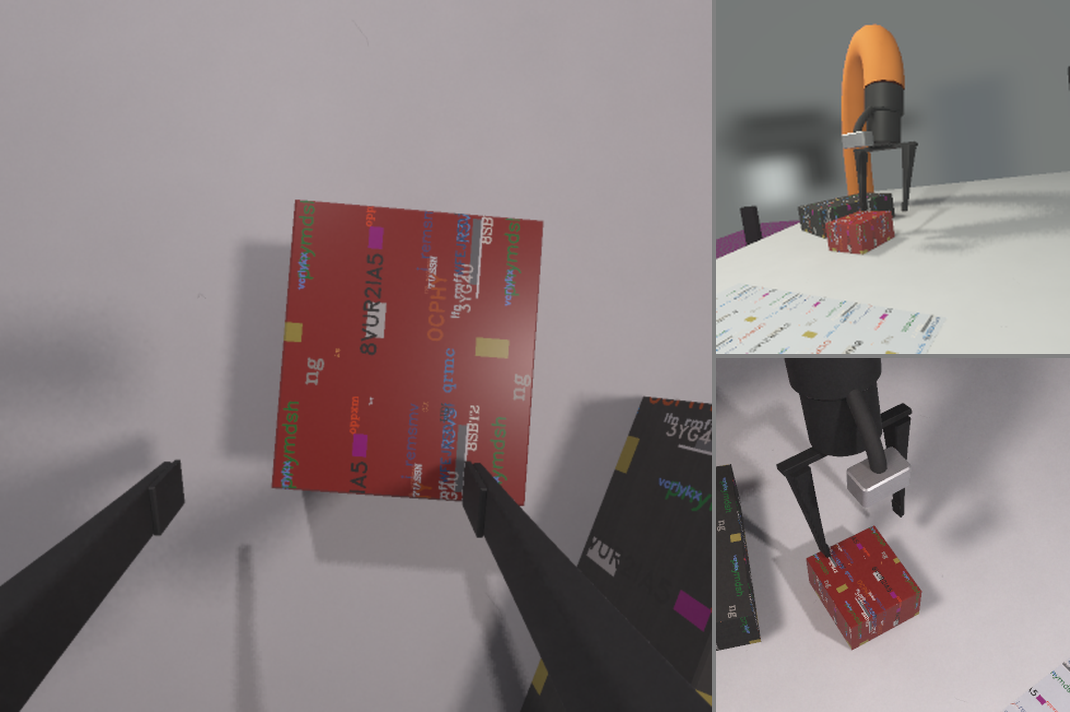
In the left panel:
(1) What is the depth value of the box at (405, 351)? (in centimetres) Reply in plain English.
Solution: I'd estimate 11.5 cm.
(2) Give me the range from the camera to pixel (211, 272). (in centimetres) Reply in plain English.
Solution: Around 16.1 cm.
(3) So how far is the box at (405, 351) from pixel (638, 168)? (in centimetres) Reply in plain English.
Solution: Around 14.3 cm, point to point.
(4) Checking: how far is pixel (654, 486) from pixel (40, 252)? (in centimetres) Reply in plain English.
Solution: roughly 25.7 cm
(5) I'm checking: pixel (638, 168) further than 40 cm from the camera?
Solution: No.
(6) Roughly how far is pixel (213, 566) from pixel (62, 458) in the actual scene? (in centimetres) Reply in plain English.
Solution: Around 7.6 cm, point to point.
